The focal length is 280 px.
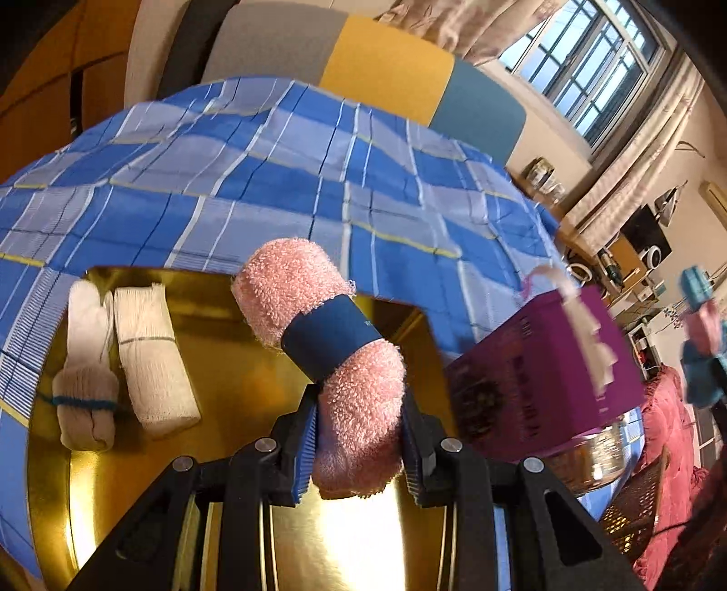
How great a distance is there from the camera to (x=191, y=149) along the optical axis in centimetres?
32.0

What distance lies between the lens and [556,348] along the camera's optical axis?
14.0 cm

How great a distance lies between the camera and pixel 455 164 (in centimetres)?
64.5

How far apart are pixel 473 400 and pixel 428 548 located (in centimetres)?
12.7

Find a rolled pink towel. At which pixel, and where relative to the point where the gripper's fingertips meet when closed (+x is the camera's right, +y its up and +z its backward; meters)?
(318,318), offset (-0.016, 0.035, 0.014)

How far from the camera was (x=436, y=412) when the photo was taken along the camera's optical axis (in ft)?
0.61

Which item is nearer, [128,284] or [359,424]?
[359,424]

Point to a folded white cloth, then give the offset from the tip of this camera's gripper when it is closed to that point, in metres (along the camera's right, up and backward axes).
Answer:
(152, 359), offset (-0.129, 0.009, -0.012)

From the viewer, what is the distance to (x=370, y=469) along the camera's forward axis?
93mm

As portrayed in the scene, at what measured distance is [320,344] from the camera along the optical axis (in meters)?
0.11

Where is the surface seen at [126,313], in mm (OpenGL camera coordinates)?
(-158, 3, -145)

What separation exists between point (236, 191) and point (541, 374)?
1.185 feet

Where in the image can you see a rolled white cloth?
(86, 387)

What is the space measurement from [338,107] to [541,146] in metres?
1.24

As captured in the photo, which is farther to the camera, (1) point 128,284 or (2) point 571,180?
(2) point 571,180

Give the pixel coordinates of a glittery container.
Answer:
(590, 458)

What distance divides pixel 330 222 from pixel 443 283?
6.27 inches

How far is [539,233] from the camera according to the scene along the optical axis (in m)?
0.57

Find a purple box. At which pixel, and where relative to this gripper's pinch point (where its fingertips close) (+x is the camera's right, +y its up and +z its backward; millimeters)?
(545, 387), offset (115, -7, -7)

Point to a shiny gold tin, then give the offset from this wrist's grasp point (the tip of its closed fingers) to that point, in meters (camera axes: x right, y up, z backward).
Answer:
(218, 363), offset (-0.102, 0.001, -0.058)

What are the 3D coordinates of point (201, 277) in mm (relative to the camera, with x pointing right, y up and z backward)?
(-109, 28, -175)

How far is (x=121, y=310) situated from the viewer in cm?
14.2

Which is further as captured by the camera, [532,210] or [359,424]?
[532,210]
